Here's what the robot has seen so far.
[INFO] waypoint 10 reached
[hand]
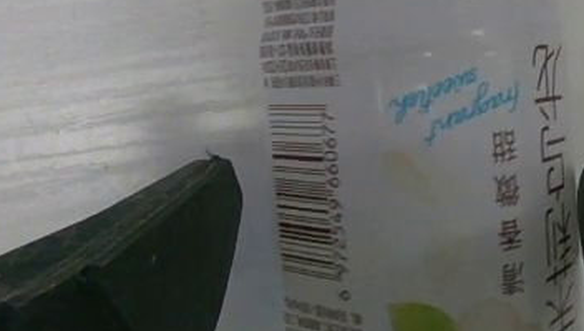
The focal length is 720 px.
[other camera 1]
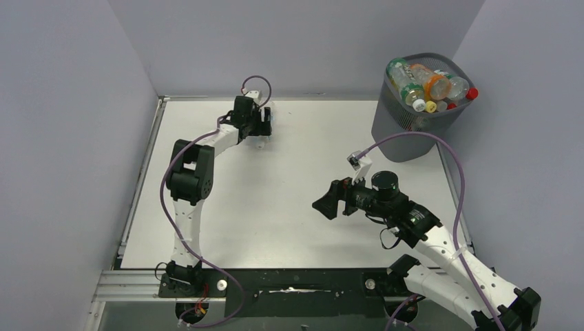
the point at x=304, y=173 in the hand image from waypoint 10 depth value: 0.129 m.
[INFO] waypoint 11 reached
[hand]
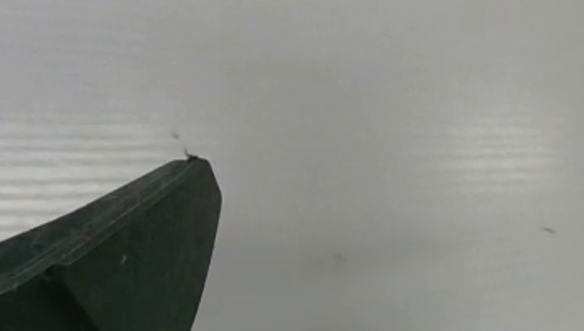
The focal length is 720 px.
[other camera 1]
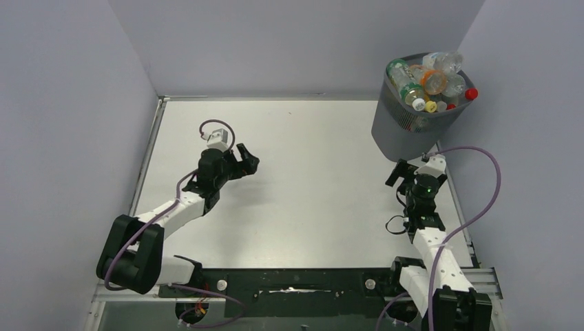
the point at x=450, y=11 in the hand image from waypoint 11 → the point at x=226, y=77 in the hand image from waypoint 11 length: 0.096 m.
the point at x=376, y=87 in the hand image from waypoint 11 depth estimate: 0.270 m.
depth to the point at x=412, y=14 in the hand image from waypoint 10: 0.118 m.
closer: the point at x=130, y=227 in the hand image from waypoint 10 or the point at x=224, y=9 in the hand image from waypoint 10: The point at x=130, y=227 in the hand image from waypoint 10.
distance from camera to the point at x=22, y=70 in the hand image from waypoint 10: 0.181 m.
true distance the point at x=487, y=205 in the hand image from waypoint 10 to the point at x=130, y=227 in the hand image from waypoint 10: 0.057 m.
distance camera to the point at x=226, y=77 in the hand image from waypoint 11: 0.254 m.
